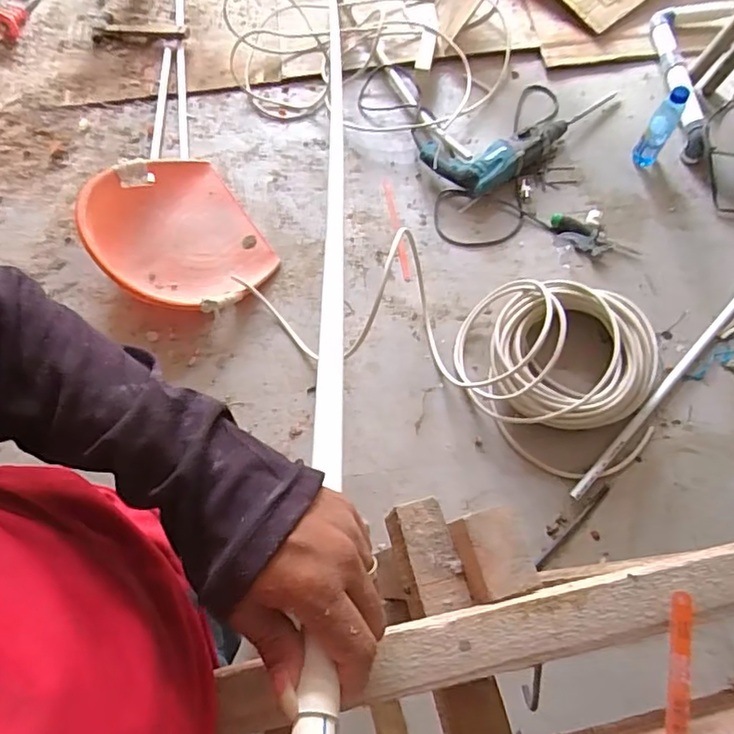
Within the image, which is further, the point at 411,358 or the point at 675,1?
the point at 675,1

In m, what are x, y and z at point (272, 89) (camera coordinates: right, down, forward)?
(-0.275, -0.809, 1.671)

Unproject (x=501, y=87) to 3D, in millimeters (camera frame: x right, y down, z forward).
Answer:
(400, -833, 1713)

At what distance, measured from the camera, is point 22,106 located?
1.705 m

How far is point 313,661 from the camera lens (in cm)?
28.8

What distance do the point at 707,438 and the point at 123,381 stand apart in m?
1.329

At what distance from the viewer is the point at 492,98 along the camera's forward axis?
167.7 cm

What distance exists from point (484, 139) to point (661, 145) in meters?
0.463

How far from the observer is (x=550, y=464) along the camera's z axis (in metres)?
1.244

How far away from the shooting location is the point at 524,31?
1770 millimetres

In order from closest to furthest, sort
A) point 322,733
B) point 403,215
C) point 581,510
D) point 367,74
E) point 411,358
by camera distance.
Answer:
point 322,733 < point 581,510 < point 411,358 < point 403,215 < point 367,74

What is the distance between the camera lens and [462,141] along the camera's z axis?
1583 mm

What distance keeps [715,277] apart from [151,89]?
1646 millimetres

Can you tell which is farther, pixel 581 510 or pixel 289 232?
pixel 289 232

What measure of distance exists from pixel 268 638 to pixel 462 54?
1.731 metres

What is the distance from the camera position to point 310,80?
1.655 metres

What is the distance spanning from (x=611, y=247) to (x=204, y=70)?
1.260 meters

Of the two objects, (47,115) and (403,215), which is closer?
(403,215)

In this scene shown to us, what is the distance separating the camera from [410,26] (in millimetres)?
1721

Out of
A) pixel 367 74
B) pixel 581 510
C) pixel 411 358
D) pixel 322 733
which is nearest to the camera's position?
pixel 322 733

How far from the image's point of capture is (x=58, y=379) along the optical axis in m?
0.295

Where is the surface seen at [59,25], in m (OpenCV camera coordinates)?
(-0.987, -1.098, 1.844)

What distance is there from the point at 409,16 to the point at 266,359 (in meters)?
1.190
